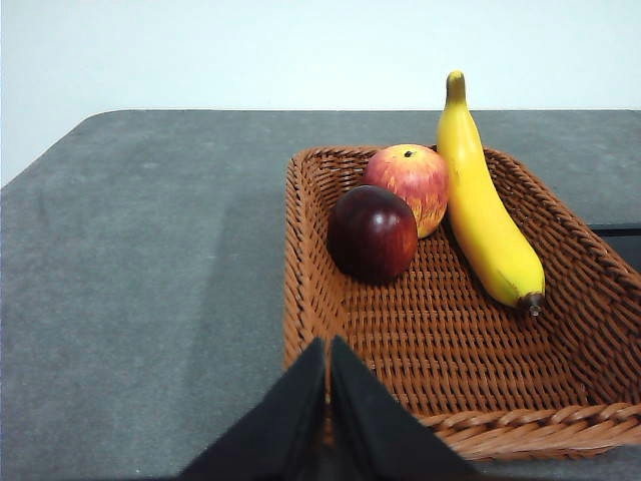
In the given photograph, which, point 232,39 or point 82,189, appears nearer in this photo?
point 82,189

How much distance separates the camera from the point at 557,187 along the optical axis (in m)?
0.482

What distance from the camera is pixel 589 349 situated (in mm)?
259

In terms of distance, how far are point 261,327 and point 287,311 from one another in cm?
8.2

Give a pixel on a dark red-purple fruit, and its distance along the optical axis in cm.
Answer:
[373, 233], 29.4 cm

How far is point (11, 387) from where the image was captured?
0.830 ft

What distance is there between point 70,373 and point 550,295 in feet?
0.973

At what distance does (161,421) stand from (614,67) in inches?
30.35

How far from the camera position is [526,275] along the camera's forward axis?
0.925 feet

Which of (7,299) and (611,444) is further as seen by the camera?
(7,299)

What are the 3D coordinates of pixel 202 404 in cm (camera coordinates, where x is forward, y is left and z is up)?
(24.8, 6.8, -8.9)

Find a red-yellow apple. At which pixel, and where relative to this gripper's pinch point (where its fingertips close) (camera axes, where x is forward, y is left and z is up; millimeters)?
[411,182], offset (211, -60, 73)

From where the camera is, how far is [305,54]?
644 mm

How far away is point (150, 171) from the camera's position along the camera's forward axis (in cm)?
49.4

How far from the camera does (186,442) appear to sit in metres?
0.229

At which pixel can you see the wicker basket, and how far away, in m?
(311, 302), 0.233 m

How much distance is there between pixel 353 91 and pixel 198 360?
512 mm

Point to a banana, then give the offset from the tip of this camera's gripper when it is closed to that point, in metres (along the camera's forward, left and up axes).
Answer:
(486, 214), offset (0.206, -0.113, 0.049)

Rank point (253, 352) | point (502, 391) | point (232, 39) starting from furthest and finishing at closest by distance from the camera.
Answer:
point (232, 39) > point (253, 352) > point (502, 391)

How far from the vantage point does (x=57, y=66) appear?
2.064ft

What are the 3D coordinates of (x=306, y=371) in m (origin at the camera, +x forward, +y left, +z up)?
(0.100, 0.005, -0.029)
